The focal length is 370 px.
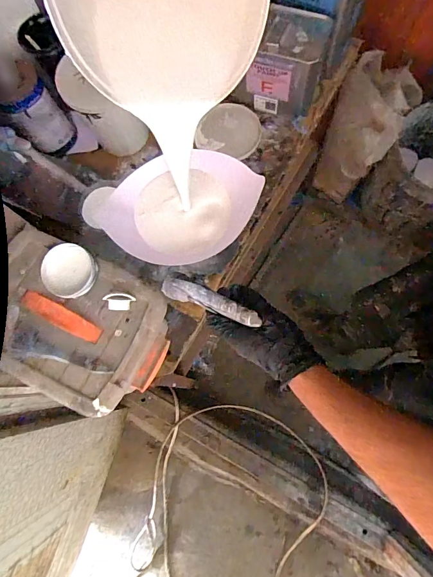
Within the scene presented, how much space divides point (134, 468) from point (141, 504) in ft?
0.441

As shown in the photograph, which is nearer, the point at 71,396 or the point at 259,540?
the point at 71,396

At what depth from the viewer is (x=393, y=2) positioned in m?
0.875

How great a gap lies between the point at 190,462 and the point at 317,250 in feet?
2.858

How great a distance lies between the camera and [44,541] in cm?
81.1

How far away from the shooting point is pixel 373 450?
0.307m

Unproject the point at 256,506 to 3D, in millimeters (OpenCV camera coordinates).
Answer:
(128, 707, 1192)

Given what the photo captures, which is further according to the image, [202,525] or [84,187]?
[202,525]

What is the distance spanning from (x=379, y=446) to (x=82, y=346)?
1.322ft

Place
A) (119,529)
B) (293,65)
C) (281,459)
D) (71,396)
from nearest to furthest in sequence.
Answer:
(71,396) < (293,65) < (281,459) < (119,529)

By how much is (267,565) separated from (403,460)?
112.2cm

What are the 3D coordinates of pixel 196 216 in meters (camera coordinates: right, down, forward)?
(-0.019, -0.066, 0.336)

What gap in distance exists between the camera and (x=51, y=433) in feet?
2.305

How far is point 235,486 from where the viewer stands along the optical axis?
120.3 centimetres

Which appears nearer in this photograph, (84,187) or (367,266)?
(84,187)

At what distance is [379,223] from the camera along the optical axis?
1.307m

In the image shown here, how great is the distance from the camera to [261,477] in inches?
43.76

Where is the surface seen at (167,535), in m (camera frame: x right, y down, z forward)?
(-0.160, 0.816, 1.214)

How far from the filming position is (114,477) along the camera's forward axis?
1.250m

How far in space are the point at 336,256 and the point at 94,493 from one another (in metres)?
1.116

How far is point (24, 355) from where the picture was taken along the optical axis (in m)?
0.520

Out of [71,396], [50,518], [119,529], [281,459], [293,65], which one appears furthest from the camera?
[119,529]

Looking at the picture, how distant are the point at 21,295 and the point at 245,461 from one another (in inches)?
33.37
